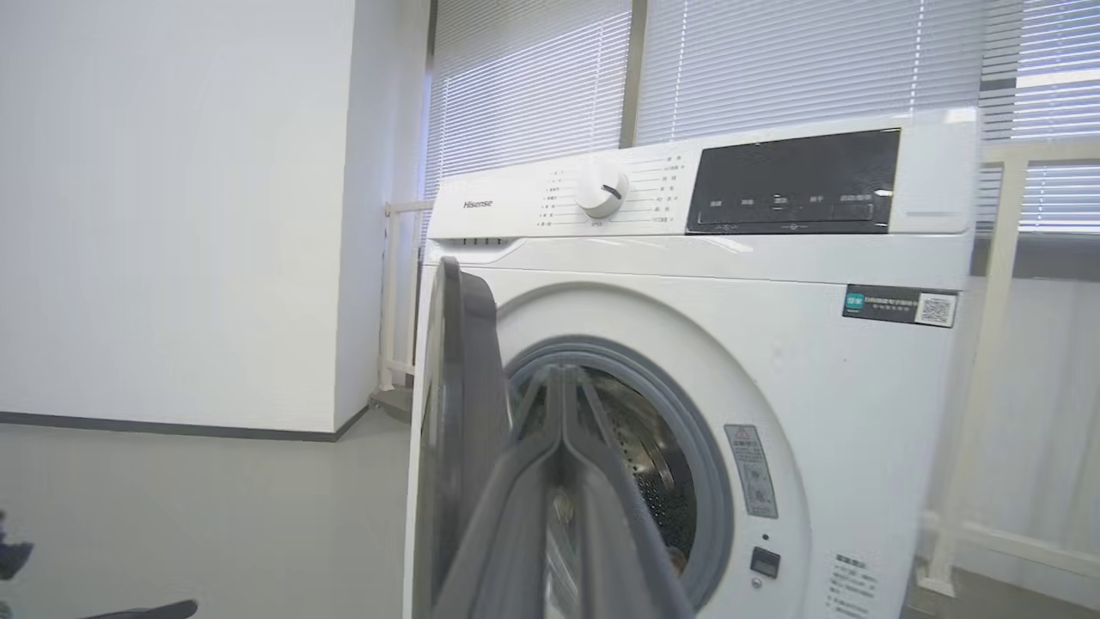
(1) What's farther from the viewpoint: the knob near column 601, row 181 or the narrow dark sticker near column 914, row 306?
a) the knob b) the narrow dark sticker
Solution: a
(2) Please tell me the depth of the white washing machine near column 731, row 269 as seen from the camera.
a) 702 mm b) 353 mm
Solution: b
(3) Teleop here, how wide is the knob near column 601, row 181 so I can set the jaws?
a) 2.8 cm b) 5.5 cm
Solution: b
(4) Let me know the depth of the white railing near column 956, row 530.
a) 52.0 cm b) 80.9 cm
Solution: b
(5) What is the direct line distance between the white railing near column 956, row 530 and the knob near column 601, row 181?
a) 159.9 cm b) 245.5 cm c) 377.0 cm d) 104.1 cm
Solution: d
